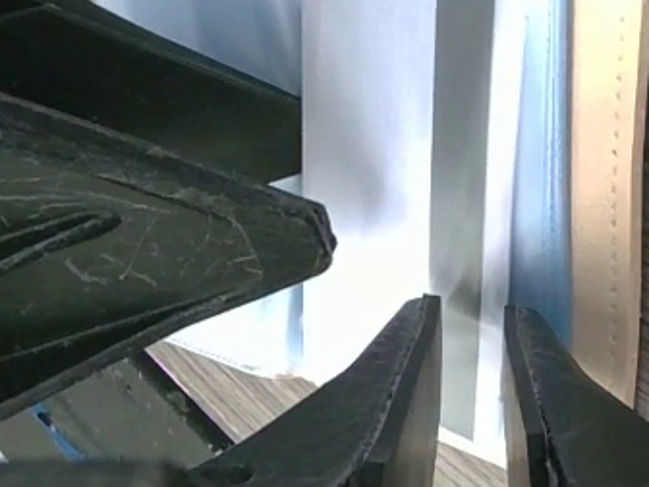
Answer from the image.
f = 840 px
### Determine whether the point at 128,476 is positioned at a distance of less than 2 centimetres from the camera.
no

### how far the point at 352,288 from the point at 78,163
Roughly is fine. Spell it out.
seven centimetres

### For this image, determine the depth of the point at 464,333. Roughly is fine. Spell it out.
sixteen centimetres

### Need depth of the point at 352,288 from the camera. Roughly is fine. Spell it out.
eighteen centimetres

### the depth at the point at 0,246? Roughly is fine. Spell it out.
fourteen centimetres

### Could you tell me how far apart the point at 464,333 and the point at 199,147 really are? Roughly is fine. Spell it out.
seven centimetres

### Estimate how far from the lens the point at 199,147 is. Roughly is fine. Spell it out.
eighteen centimetres

